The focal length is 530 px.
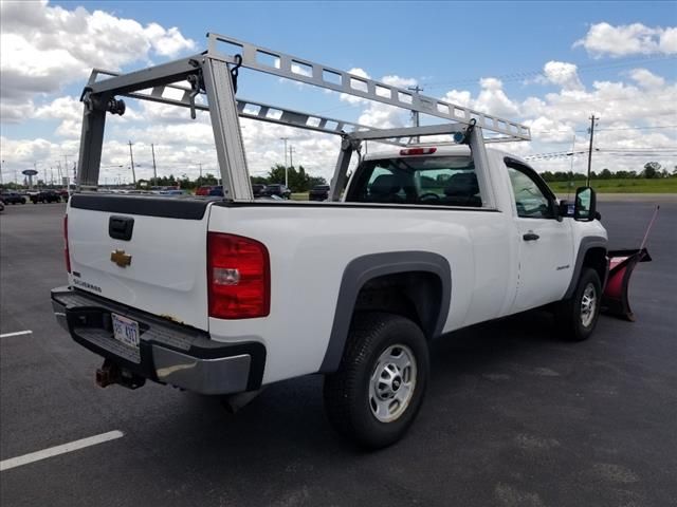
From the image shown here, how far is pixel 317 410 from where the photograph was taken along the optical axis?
3859 millimetres

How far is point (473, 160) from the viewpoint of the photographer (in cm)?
425

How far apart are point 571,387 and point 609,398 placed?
0.98 ft

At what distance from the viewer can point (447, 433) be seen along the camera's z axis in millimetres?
3445

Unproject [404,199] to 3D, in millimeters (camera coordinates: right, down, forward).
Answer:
(598, -493, 4785)

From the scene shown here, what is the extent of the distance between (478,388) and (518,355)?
1034mm

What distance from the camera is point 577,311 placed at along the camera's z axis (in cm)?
530

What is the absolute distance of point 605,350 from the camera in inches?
205

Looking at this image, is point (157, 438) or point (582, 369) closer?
point (157, 438)

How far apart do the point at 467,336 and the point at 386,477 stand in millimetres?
3048

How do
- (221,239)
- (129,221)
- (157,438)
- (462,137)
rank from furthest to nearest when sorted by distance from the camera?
1. (462,137)
2. (157,438)
3. (129,221)
4. (221,239)

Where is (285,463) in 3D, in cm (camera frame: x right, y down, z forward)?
(-31, 124, 311)

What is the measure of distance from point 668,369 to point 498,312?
5.90 feet

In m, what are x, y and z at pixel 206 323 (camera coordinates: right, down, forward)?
(-0.61, 0.33, 2.47)

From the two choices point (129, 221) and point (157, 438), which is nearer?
point (129, 221)

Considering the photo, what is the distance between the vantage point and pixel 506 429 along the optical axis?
3.50 metres

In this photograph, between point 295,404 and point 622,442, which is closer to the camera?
point 622,442

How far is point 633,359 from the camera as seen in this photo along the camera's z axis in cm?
491

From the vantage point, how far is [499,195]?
415 centimetres

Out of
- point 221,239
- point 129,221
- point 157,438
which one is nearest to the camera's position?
point 221,239

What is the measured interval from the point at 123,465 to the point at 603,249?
4.99m

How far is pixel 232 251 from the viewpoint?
2.38 m

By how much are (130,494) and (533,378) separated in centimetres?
320
